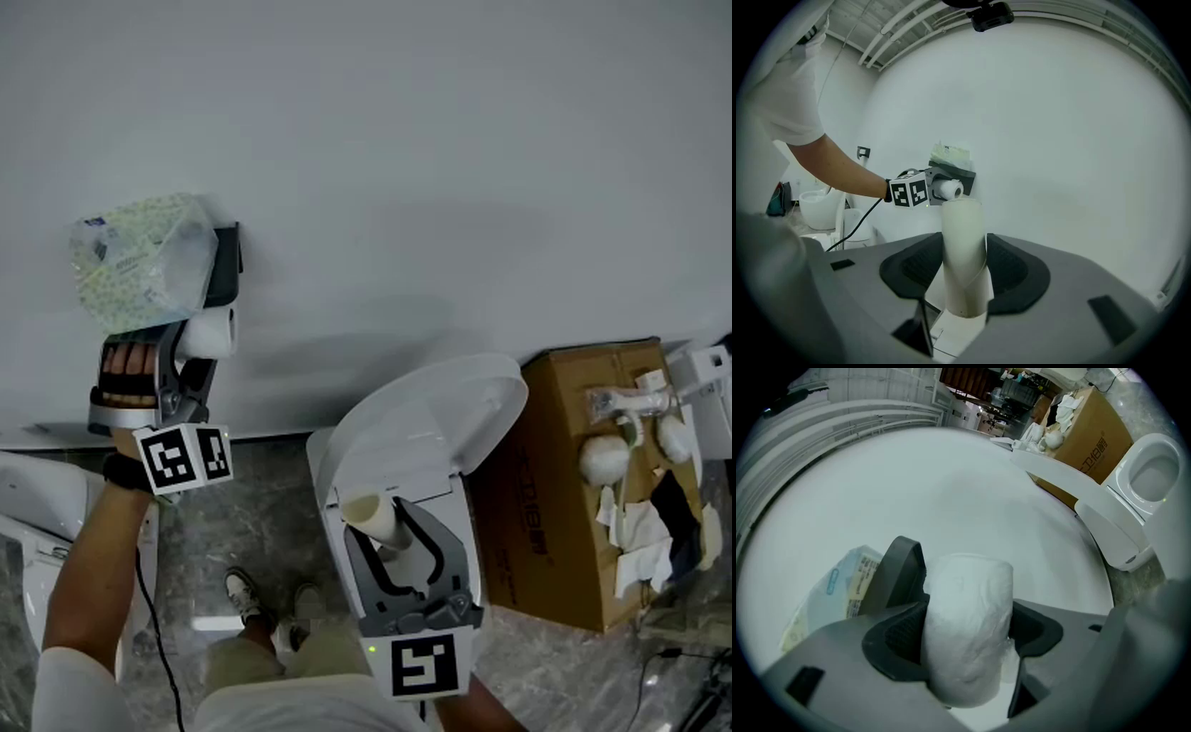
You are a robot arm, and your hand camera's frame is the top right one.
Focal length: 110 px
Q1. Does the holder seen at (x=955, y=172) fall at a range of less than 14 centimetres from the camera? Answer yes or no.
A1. no

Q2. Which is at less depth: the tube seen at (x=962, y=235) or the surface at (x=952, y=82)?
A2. the tube seen at (x=962, y=235)

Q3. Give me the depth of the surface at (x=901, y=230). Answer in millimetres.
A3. ~598 millimetres

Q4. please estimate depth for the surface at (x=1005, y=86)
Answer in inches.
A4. ~14.0 inches

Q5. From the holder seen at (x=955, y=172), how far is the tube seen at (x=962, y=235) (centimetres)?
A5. ~26.3 centimetres

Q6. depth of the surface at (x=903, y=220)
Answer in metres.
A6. ~0.588 metres

